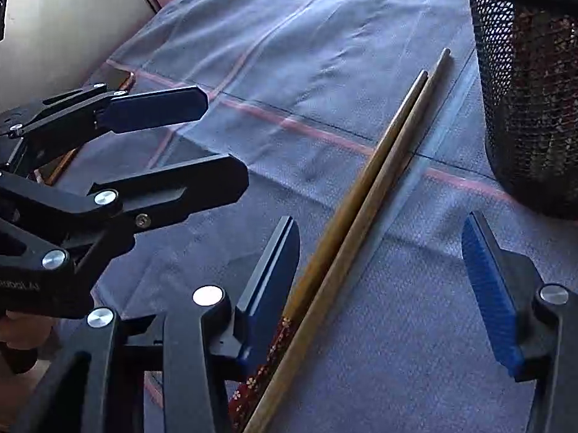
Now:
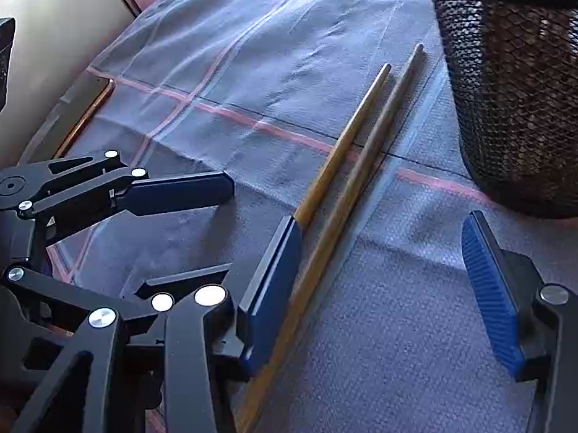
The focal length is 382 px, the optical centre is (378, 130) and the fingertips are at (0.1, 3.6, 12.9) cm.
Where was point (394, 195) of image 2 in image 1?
[421, 193]
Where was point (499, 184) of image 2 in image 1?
[525, 184]
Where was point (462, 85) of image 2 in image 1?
[493, 88]
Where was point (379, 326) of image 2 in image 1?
[405, 320]
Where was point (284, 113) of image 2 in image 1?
[312, 111]
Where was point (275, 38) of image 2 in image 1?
[300, 37]
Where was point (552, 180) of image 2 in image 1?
[576, 182]
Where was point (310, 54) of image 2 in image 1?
[337, 55]
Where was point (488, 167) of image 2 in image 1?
[515, 168]
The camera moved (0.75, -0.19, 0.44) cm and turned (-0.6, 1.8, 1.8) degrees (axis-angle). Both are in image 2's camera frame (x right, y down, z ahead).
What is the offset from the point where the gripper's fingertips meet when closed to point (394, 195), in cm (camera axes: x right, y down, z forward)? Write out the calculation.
In image 1: (421, 193)
Lens distortion: small
Without the rotation = (421, 193) rotated by (0.6, -1.8, -1.8) degrees = (411, 188)
Parallax in x = 411 - 394 = 17 px
Pixels from centre = 411 - 378 = 33 px
Depth = (focal length · move right - pixels from centre · move ahead) / parallax = (382 · 0.75 - 33 · 0.44) / 17 = (286.5 - 14.52) / 17 = 271.98 / 17 = 16.0 cm
Right of the camera = (x - centre x) · depth / focal length = (394 - 378) · 16.0 / 382 = 0.7 cm
Down from the camera = (y - centre y) · depth / focal length = (195 - 130) · 16.0 / 382 = 2.7 cm
From the fingertips = (right, down, depth) - fingertips = (0.7, 2.7, 16.0) - (0.1, 3.6, 12.9) = (0.6, -0.9, 3.1) cm
Between the fingers? no
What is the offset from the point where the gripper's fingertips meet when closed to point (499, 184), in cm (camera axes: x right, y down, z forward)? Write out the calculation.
In image 1: (525, 184)
Lens distortion: too large to triangulate
Depth by eye ≈ 13.0 cm
Right of the camera ≈ 4.3 cm
Down from the camera ≈ 1.9 cm
From the fingertips = (right, down, depth) - fingertips = (4.3, 1.9, 13.0) - (0.1, 3.6, 12.9) = (4.2, -1.7, 0.1) cm
Between the fingers? maybe
